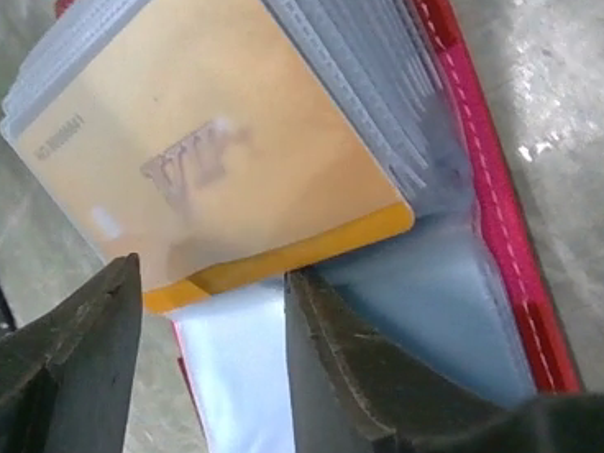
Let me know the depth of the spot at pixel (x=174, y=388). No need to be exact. 0.20 meters
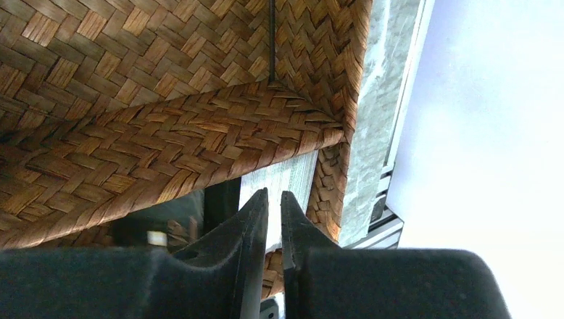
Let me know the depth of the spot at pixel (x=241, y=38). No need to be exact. 0.17 meters
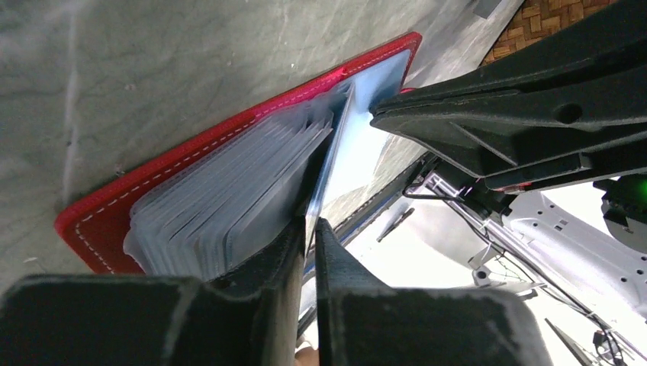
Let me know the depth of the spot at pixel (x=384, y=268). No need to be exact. 1.11 meters
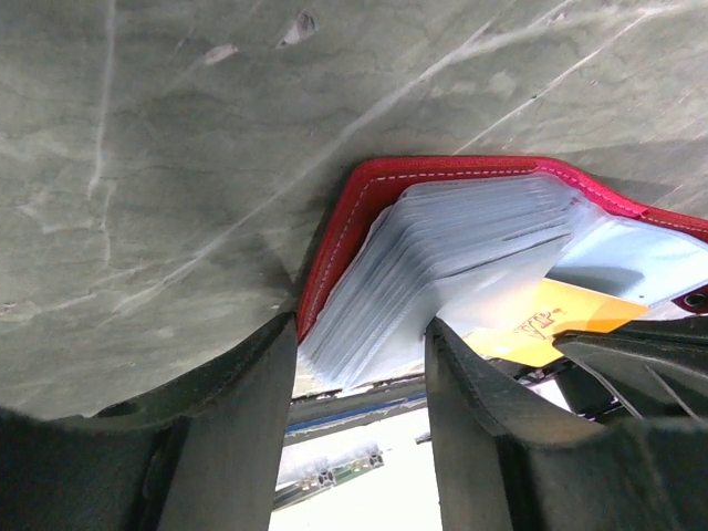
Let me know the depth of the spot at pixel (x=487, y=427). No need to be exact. 0.07 meters
